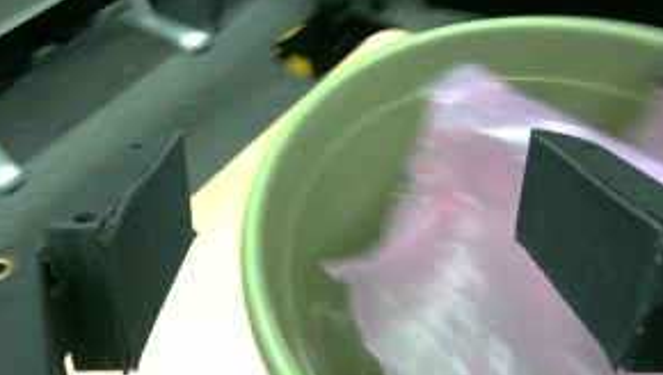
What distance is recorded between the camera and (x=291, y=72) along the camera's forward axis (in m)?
1.61

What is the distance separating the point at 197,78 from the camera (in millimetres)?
1655

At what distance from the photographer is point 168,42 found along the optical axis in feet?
5.96

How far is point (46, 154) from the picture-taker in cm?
151.5

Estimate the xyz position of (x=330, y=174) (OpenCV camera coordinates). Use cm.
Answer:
(-0.1, -0.6, 24.2)

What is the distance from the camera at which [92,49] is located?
6.085 feet

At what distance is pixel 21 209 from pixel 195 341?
1.28m

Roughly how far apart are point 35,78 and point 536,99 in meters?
1.98

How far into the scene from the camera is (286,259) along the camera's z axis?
0.680ft

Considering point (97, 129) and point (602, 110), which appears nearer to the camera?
point (602, 110)

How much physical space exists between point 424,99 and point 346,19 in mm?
1445

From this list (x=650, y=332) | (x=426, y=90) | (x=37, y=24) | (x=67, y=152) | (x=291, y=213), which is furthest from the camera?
(x=37, y=24)

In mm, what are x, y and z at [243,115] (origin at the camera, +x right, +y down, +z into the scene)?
(-272, -223, 1514)

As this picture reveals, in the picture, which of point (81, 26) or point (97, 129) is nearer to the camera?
point (97, 129)

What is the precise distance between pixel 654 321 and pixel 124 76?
1.86m

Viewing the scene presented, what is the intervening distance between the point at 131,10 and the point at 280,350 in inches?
82.75

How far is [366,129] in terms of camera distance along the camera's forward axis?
0.25 metres

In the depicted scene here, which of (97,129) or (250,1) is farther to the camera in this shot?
(250,1)

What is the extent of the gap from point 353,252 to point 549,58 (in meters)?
0.14

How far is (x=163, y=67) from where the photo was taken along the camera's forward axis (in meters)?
1.72

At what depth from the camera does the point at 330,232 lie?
0.816ft

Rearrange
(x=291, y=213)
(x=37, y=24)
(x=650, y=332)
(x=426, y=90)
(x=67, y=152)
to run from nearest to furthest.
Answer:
(x=650, y=332)
(x=291, y=213)
(x=426, y=90)
(x=67, y=152)
(x=37, y=24)

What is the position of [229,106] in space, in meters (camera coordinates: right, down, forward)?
(-0.322, -0.258, 1.547)
